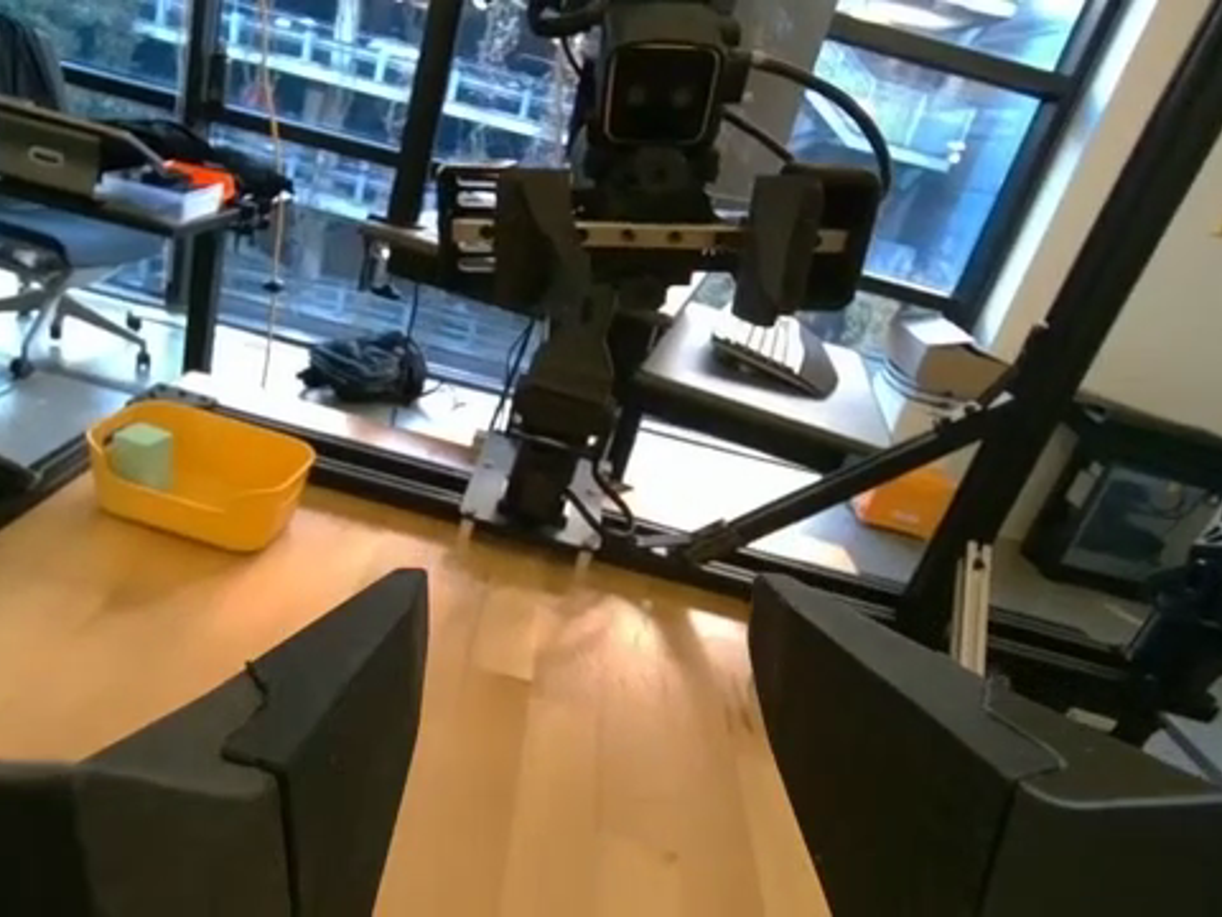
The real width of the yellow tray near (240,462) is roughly 6.2 in.
